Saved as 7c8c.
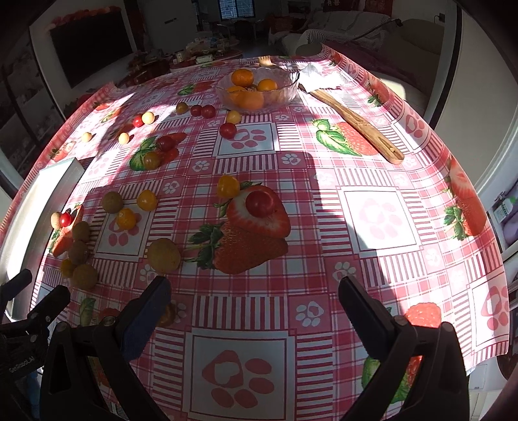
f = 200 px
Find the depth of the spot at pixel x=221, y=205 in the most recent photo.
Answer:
It's about 17.6 cm away.
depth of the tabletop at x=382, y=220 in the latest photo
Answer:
I'd estimate 15.2 cm.
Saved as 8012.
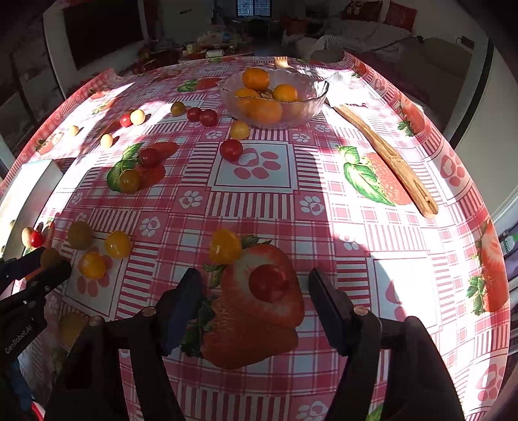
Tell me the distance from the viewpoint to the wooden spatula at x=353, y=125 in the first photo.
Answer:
22.2 cm.
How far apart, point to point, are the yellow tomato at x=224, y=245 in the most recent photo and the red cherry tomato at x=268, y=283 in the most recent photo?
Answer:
It comes to 3.4 cm.
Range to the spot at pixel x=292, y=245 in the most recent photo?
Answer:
Roughly 13.4 cm from the viewpoint.
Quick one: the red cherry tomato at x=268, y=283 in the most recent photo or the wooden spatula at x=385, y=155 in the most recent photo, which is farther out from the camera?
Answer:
The wooden spatula is the more distant one.
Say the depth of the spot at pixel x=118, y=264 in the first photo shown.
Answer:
Its depth is about 15.2 cm.
